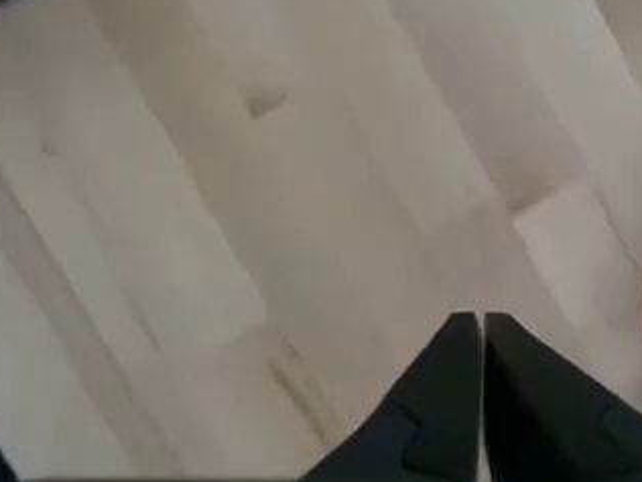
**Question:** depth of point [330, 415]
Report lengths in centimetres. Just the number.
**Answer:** 38.3

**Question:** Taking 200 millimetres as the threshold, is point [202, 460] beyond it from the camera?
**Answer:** Yep

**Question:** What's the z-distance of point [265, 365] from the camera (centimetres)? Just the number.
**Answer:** 38.7

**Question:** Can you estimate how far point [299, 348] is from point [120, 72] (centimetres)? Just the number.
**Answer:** 18.3

